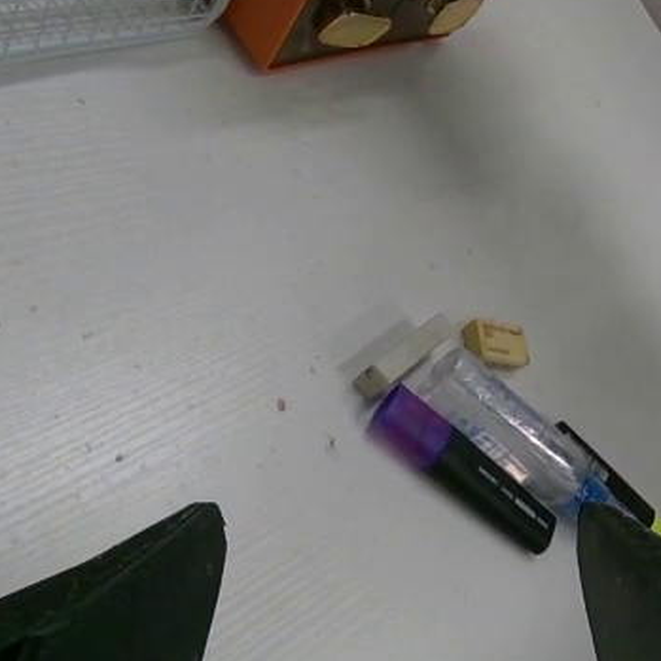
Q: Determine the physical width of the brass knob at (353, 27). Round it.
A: 0.03 m
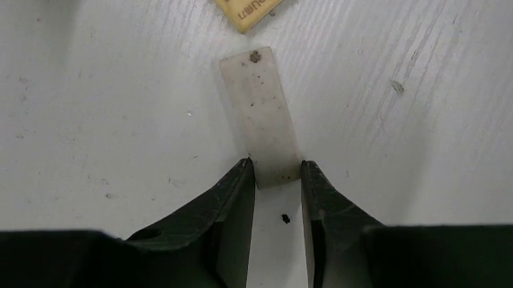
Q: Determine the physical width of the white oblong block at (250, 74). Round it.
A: 0.02 m
